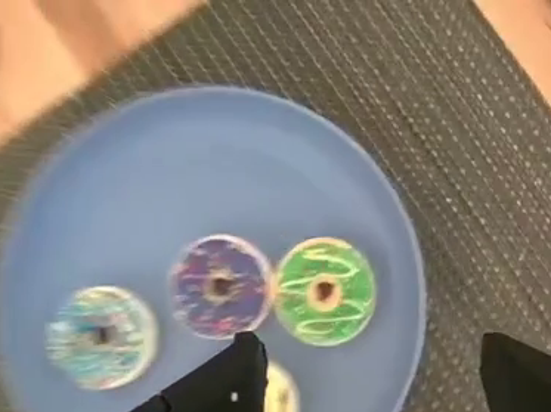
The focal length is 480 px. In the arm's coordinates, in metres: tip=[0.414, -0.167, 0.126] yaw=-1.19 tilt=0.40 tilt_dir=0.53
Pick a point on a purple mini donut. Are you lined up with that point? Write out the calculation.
Purple mini donut: at (220, 270)
Spot straight below the gripper: (370, 323)
Gap right in the picture ≈ -0.066 m
Gap up in the picture ≈ 0.023 m
Picture right, in the arm's axes = (cos(yaw), sin(yaw)) = (cos(-1.19), sin(-1.19)) = (0.372, -0.928)
Picture up, in the arm's axes = (-sin(yaw), cos(yaw)) = (0.928, 0.372)
Move = gap right × picture right + gap up × picture up = -0.066 × (0.372, -0.928) + 0.023 × (0.928, 0.372) = (-0.003, 0.070) m
New position = tip + move = (0.414, -0.167) + (-0.003, 0.070) = (0.411, -0.097) m
Length of the move = √((-0.003)² + 0.070²) = 0.070 m
Lined up (within 0.02 m)? 0.070 ≥ 0.02, so no
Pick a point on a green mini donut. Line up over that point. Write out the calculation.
Green mini donut: at (325, 296)
Spot straight below the gripper: (370, 323)
Gap right in the picture ≈ -0.020 m
Gap up in the picture ≈ 0.012 m
Picture right, in the arm's axes = (cos(yaw), sin(yaw)) = (cos(-1.19), sin(-1.19)) = (0.372, -0.928)
Picture up, in the arm's axes = (-sin(yaw), cos(yaw)) = (0.928, 0.372)
Move = gap right × picture right + gap up × picture up = -0.020 × (0.372, -0.928) + 0.012 × (0.928, 0.372) = (0.004, 0.023) m
New position = tip + move = (0.414, -0.167) + (0.004, 0.023) = (0.418, -0.144) m
Length of the move = √(0.004² + 0.023²) = 0.023 m
Already lined up (within 0.02 m)? 0.023 ≥ 0.02, so no
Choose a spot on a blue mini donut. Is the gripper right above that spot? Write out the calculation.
Blue mini donut: at (102, 330)
Spot straight below the gripper: (370, 323)
Gap right in the picture ≈ -0.122 m
Gap up in the picture ≈ -0.003 m
Picture right, in the arm's axes = (cos(yaw), sin(yaw)) = (cos(-1.19), sin(-1.19)) = (0.372, -0.928)
Picture up, in the arm's axes = (-sin(yaw), cos(yaw)) = (0.928, 0.372)
Move = gap right × picture right + gap up × picture up = -0.122 × (0.372, -0.928) + (-0.003) × (0.928, 0.372) = (-0.048, 0.112) m
New position = tip + move = (0.414, -0.167) + (-0.048, 0.112) = (0.366, -0.055) m
Length of the move = √((-0.048)² + 0.112²) = 0.122 m
Lined up (within 0.02 m)? 0.122 ≥ 0.02, so no
